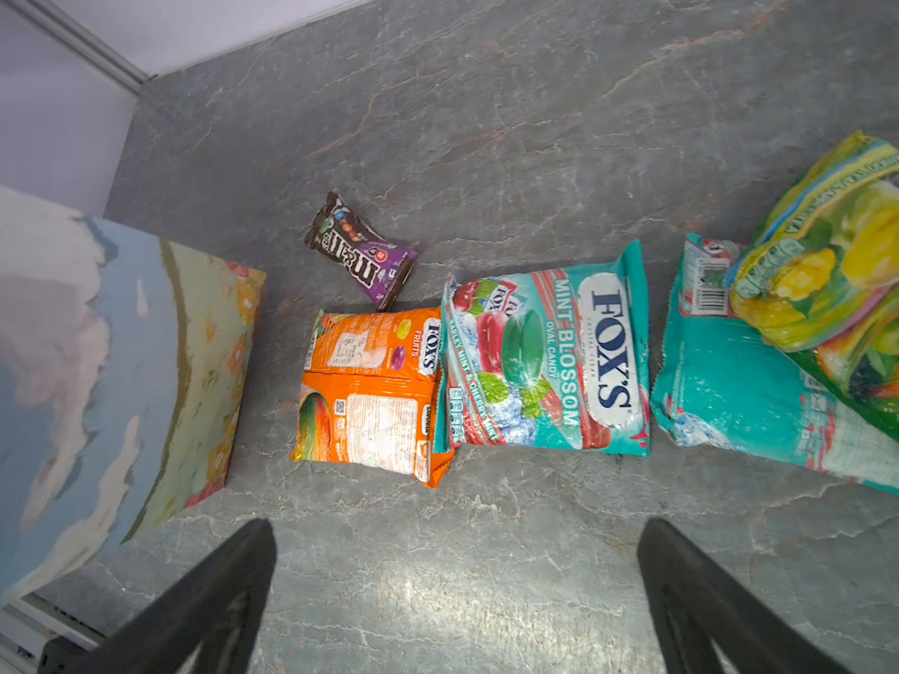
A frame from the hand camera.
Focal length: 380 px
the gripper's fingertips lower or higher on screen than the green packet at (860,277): Lower.
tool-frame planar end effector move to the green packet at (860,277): 8 in right, 1 in up.
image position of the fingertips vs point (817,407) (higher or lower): Lower.
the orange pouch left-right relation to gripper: Left.
